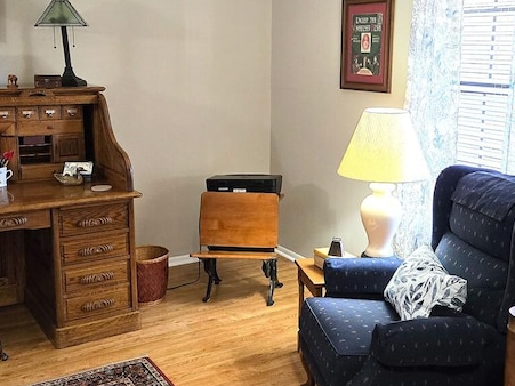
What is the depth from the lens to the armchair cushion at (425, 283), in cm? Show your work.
Edge pixels: (384, 290), (467, 290)
True span parallel to the image plane ≈ 32.6 cm
Span in the image = 467 - 384 = 83 px
Focal length ≈ 630 px
Distance from the camera = focal length * true span / span in the image = 630 * 32.6 / 83 = 247.4 cm
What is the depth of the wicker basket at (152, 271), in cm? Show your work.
Edge pixels: (151, 245), (153, 302)
True span parallel to the image plane ≈ 34.4 cm
Span in the image = sqrt((153 - 151)^2 + (302 - 245)^2) = 57 px
Distance from the camera = focal length * true span / span in the image = 630 * 34.4 / 57 = 380.2 cm
